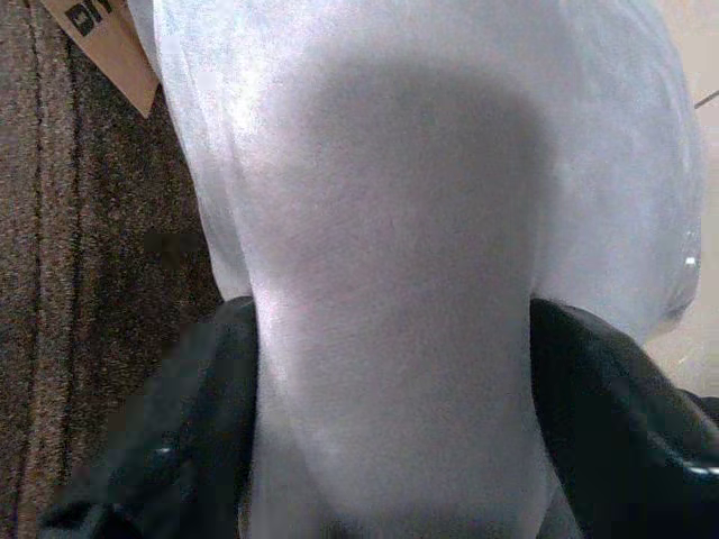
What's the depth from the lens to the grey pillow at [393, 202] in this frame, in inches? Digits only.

2.9

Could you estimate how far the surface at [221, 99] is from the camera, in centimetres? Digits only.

8.4

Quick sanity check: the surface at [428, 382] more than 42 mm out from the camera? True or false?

True.

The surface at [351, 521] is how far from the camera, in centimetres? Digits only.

7.8

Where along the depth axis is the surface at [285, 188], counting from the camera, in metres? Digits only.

0.076

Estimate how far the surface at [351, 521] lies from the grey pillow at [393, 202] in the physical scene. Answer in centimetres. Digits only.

5.4

